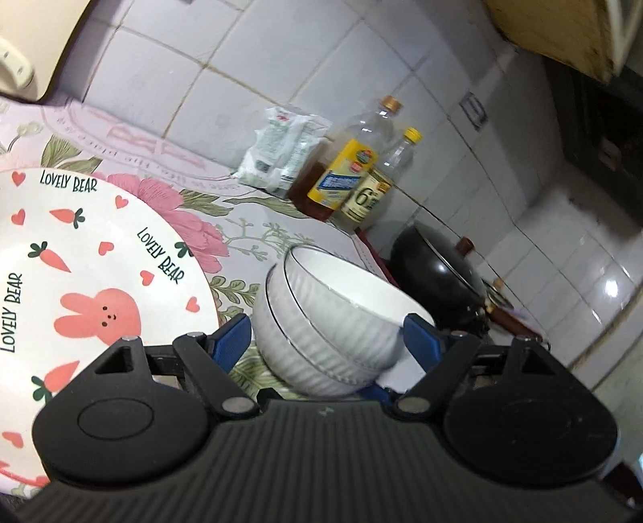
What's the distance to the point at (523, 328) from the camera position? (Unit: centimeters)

Approximately 44.1 cm.

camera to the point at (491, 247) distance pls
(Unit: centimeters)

Approximately 111.8 cm.

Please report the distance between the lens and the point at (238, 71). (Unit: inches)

Approximately 14.6 in.

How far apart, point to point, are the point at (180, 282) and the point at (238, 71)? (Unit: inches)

Approximately 13.5 in.

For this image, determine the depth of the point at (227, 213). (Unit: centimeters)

Approximately 36.0 cm.

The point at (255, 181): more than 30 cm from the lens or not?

Yep.

